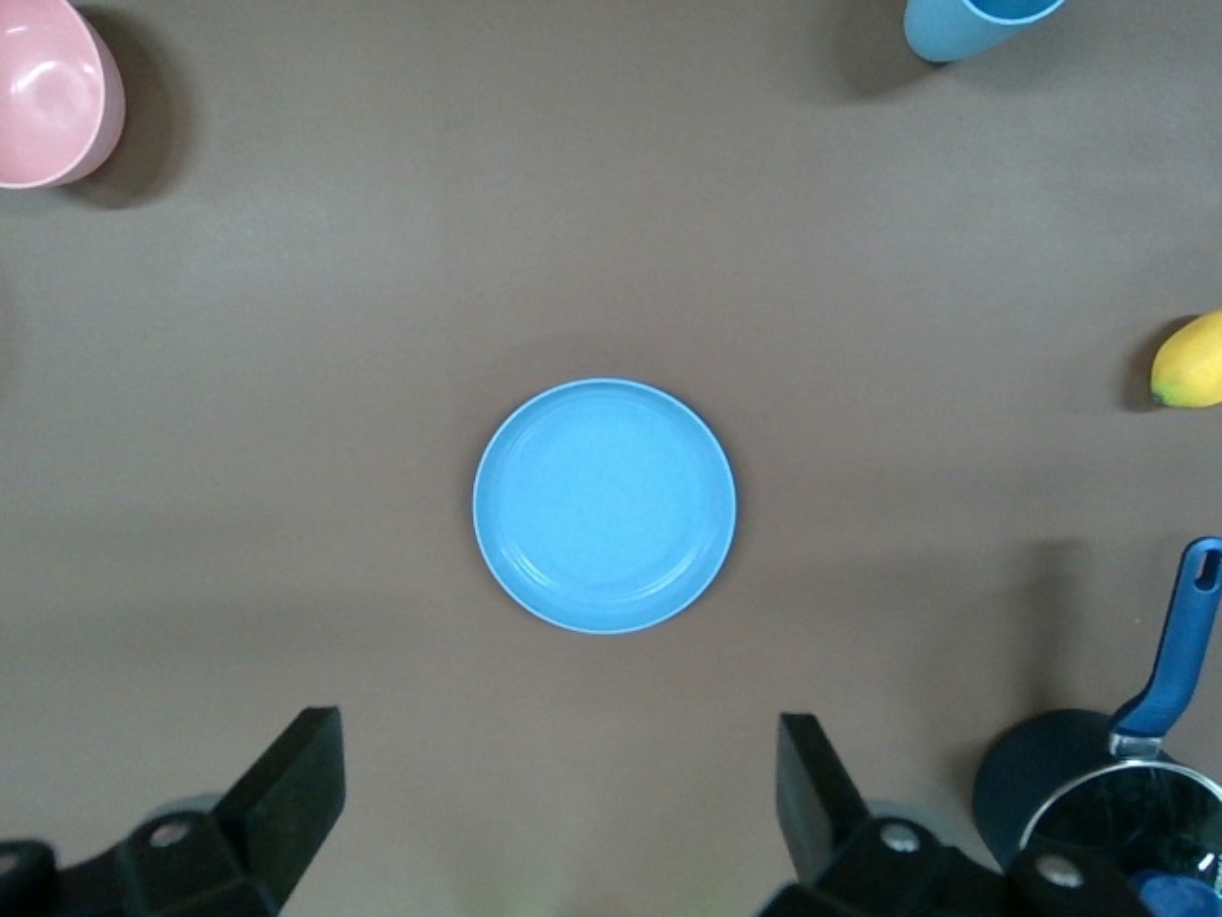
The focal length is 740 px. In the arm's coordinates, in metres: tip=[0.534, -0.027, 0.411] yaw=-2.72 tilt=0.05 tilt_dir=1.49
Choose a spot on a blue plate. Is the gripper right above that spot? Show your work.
Blue plate: at (606, 505)
Spot straight below the gripper: (610, 451)
Gap right in the picture ≈ -0.004 m
Gap up in the picture ≈ -0.042 m
Picture right, in the arm's axes = (cos(yaw), sin(yaw)) = (cos(-2.72), sin(-2.72)) = (-0.912, -0.409)
Picture up, in the arm's axes = (-sin(yaw), cos(yaw)) = (0.409, -0.912)
Move = gap right × picture right + gap up × picture up = -0.004 × (-0.912, -0.409) + (-0.042) × (0.409, -0.912) = (-0.014, 0.040) m
Target = tip + move = (0.534, -0.027) + (-0.014, 0.040) = (0.520, 0.013) m
Distance to move = √((-0.014)² + 0.040²) = 0.042 m
Lined up (within 0.02 m)? 0.042 ≥ 0.02, so no
